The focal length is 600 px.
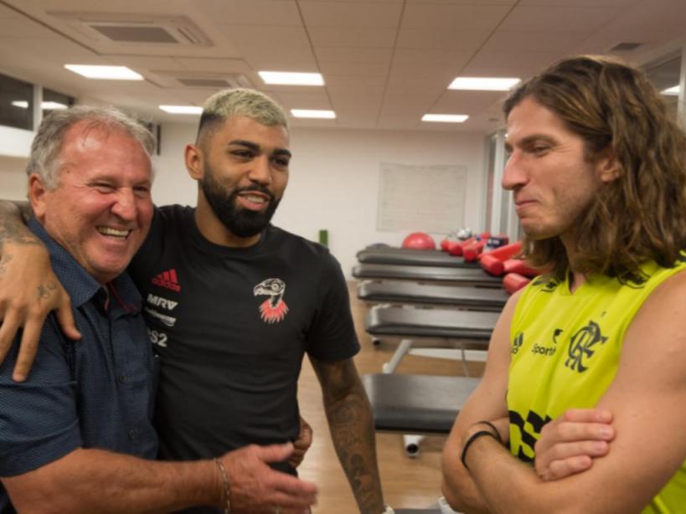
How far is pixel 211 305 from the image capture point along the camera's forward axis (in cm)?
151

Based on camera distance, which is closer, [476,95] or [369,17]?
[369,17]

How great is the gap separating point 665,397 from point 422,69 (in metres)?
5.07

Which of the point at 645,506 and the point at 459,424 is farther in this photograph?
the point at 459,424

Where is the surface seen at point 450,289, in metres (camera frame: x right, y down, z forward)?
(0.93, 0.28, 5.24)

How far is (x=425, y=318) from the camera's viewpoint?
13.7 feet

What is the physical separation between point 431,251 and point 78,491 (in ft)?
26.9

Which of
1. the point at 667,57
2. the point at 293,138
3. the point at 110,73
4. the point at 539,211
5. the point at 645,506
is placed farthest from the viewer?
the point at 293,138

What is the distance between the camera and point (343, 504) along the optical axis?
2993 millimetres

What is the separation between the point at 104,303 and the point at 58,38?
4.60m

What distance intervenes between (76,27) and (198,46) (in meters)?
0.93

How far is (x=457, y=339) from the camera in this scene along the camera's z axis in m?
3.93

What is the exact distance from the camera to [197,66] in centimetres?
582

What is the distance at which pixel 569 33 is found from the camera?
14.1 feet

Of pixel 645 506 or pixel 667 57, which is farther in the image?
pixel 667 57

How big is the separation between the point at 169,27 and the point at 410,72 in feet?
7.68

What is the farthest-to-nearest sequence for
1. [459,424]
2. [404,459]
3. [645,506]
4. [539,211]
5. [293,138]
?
1. [293,138]
2. [404,459]
3. [459,424]
4. [539,211]
5. [645,506]

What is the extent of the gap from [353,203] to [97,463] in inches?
407

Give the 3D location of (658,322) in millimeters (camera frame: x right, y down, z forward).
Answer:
(494, 103, 949)

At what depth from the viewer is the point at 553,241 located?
1.38 m

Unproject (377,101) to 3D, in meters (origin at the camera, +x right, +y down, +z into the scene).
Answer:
(0.44, -1.97, 7.65)

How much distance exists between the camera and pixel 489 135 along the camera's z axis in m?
10.8

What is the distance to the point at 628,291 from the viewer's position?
106 centimetres
